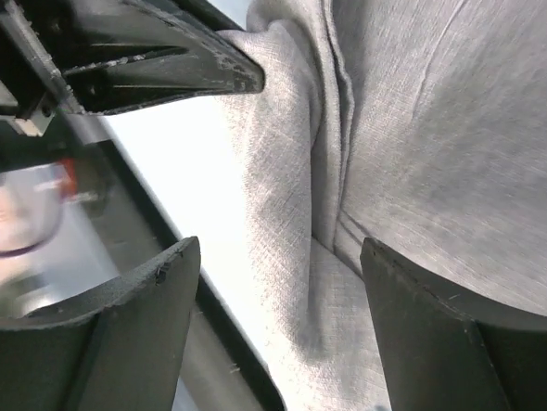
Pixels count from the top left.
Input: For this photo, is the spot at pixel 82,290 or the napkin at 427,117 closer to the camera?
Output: the napkin at 427,117
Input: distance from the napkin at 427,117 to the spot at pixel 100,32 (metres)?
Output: 0.14 m
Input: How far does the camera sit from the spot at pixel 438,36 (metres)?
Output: 0.14 m
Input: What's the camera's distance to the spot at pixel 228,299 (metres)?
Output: 0.29 m
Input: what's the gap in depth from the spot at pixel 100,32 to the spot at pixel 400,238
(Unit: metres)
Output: 0.03 m
